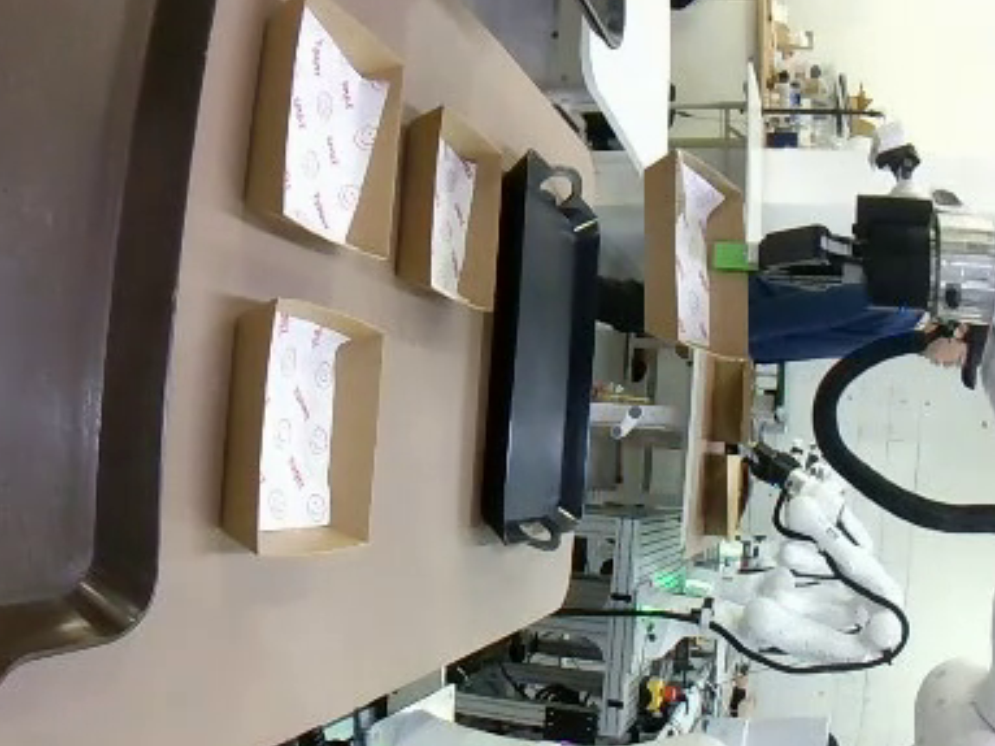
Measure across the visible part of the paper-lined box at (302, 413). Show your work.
Real size ~ 15.7 cm
Edges: (291, 554), (312, 306)
Size in the image = sqrt((312 - 291)**2 + (554 - 306)**2) = 249 px
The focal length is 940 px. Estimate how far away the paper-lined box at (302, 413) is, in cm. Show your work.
Distance from the camera = focal length * real size / size in the image = 940 * 15.7 / 249 = 59.3 cm
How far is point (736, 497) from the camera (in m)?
2.665
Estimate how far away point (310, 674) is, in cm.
63.1
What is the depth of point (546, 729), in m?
2.745
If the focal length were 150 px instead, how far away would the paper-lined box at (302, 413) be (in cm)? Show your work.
Distance from the camera = focal length * real size / size in the image = 150 * 15.7 / 249 = 9.5 cm
